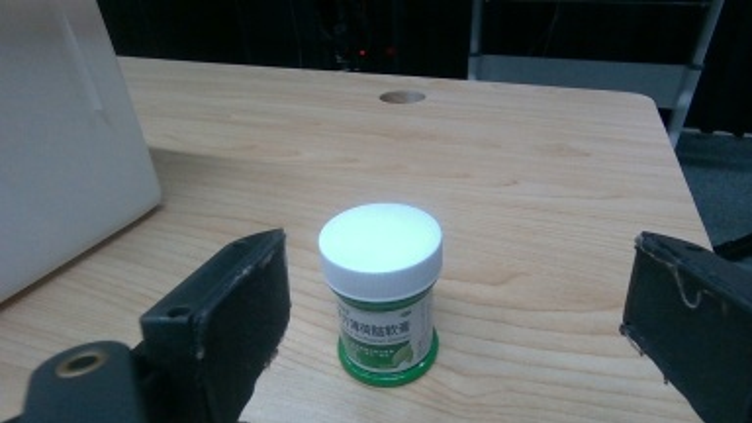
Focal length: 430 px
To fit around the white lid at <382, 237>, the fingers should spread 4 cm.
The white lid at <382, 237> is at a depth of 14 cm.
